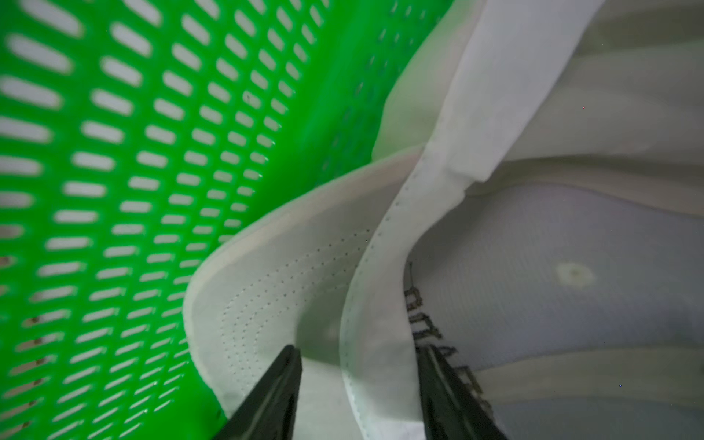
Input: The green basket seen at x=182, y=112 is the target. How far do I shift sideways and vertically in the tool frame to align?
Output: Left: 5.3 centimetres, then up: 8.1 centimetres
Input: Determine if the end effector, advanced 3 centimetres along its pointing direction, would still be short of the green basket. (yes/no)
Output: No
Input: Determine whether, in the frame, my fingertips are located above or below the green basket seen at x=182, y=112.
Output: Below
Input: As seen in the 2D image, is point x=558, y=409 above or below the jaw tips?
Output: Below
